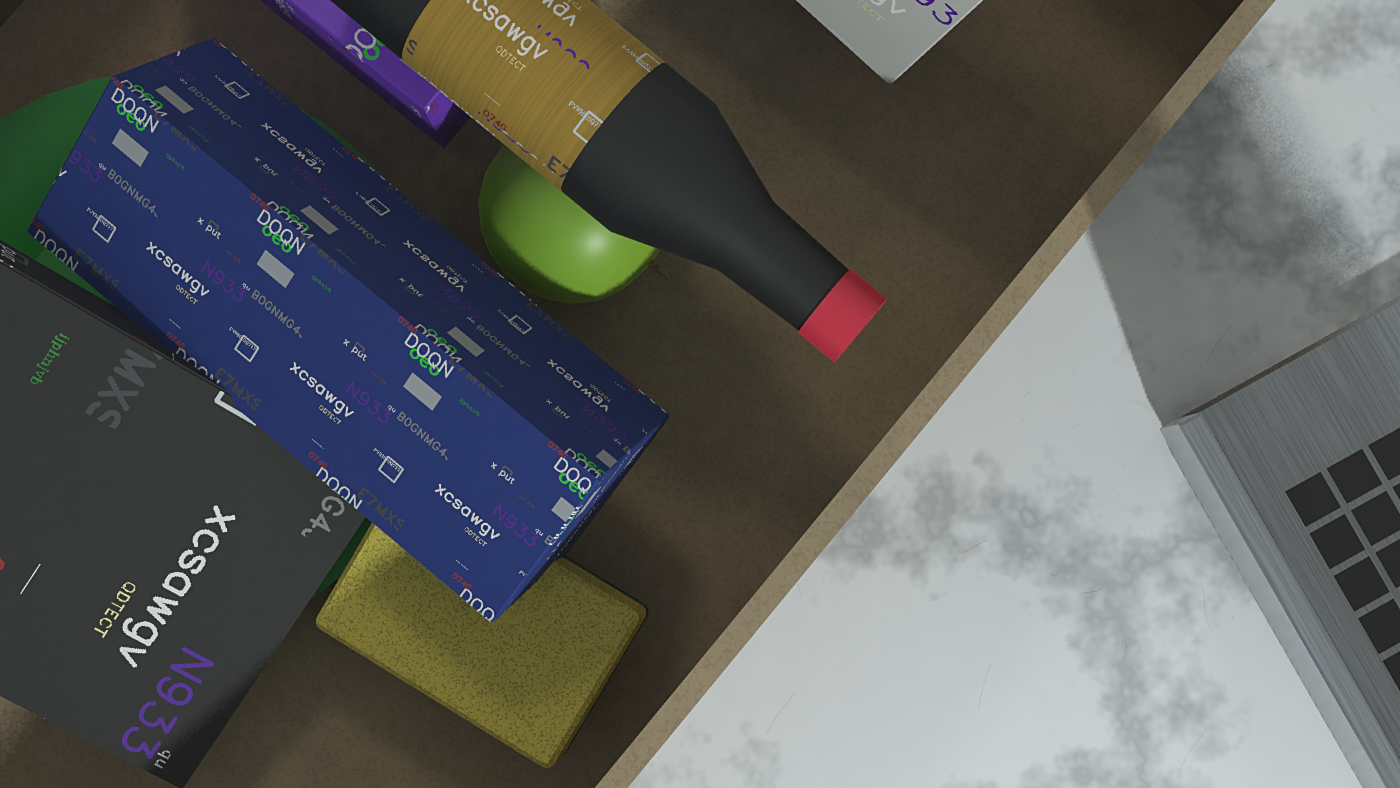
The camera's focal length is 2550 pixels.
What distance is the box located at (344, 321) from the camera at in cm? It's about 90.7 centimeters away.
Give me the direct distance from the sponge located at (482, 661) to the point at (811, 732). (Unit: cm) They're about 13.8 centimeters apart.
Distance between the point at (1331, 448) and the bottle located at (624, 144) please
(Unit: cm) Straight line: 31.8 centimeters.
At what distance from the camera does the point at (1179, 661) appear in cm? 101.1 centimeters or so.
Guess how far the sponge located at (482, 661) is from the lens. (Unit: cm) Roughly 96.3 centimeters from the viewpoint.
The bottle located at (624, 144) — depth in cm? It's roughly 89.4 centimeters from the lens.
How much distance separates the camera from the point at (811, 732) in cm? It's 100.8 centimeters away.
Range to the point at (880, 438) in cm? Approximately 101.7 centimeters.
